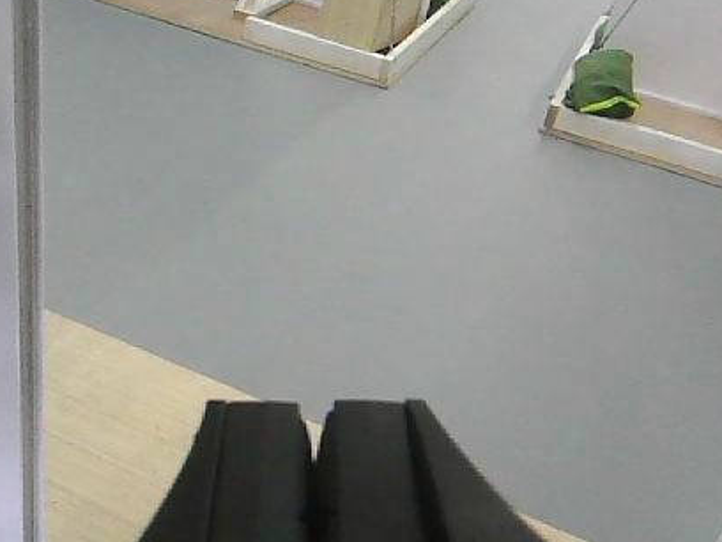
Q1. Guess how far pixel [721, 16] is from the lens. Give it in metres.
A1. around 2.86 metres

Q2. Guess how far pixel [328, 85] is from the lens. Give it in metres.
A2. around 2.68 metres

Q3. Guess how far pixel [501, 413] is from the lens. Give it in metres.
A3. around 1.63 metres

